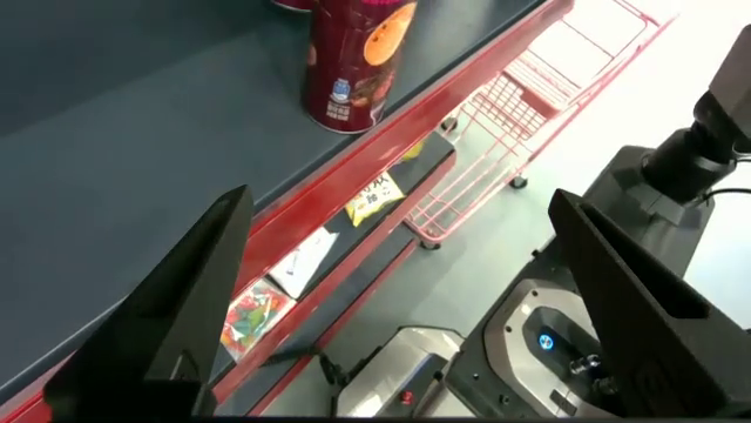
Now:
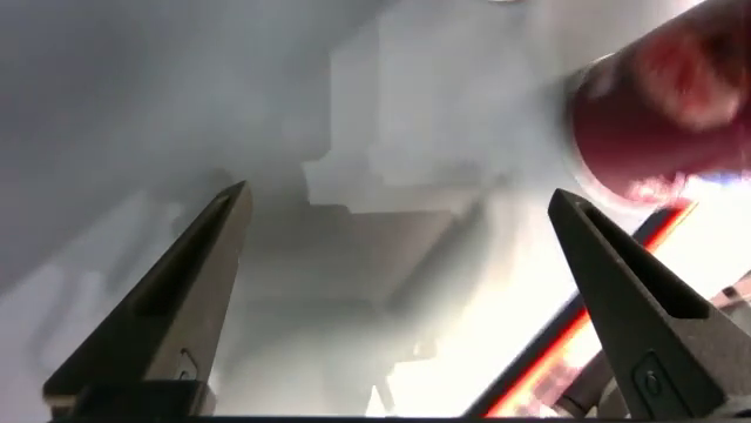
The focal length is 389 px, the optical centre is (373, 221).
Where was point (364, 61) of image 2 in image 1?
[222, 49]
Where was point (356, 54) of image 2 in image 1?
[218, 46]
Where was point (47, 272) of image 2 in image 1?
[35, 121]
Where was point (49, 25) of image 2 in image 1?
[58, 29]
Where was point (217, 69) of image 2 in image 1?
[144, 49]
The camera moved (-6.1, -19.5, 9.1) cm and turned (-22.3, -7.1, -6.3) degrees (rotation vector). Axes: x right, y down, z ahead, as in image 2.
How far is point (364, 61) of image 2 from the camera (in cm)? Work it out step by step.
Match in image 1: (222, 49)
Lens distortion: small
Without the rotation = (222, 49) rotated by (22.3, 7.1, 6.3) degrees = (272, -189)
Shift in y = -189 − 61 = -250 px
Pixels from centre = -189 − 221 = -410 px
Depth = (focal length × move down − pixels from centre × move ahead) / shift = (389 × (-19.5) − (-410) × 9.1) / (-250) = (-7585.5 − (-3731)) / (-250) = -3854.5 / (-250) = 15.4 cm
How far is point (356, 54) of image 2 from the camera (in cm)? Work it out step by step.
Match in image 1: (218, 46)
Lens distortion: small
Without the rotation = (218, 46) rotated by (22.3, 7.1, 6.3) degrees = (267, -194)
Shift in y = -194 − 54 = -248 px
Pixels from centre = -194 − 221 = -415 px
Depth = (focal length × move down − pixels from centre × move ahead) / shift = (389 × (-19.5) − (-415) × 9.1) / (-248) = (-7585.5 − (-3776.5)) / (-248) = -3809 / (-248) = 15.4 cm
